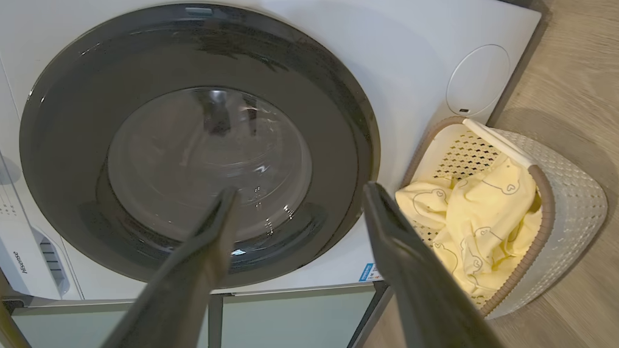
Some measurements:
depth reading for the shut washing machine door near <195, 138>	16.4 inches
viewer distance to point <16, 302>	20.2 inches
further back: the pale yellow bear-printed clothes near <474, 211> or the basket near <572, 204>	the pale yellow bear-printed clothes
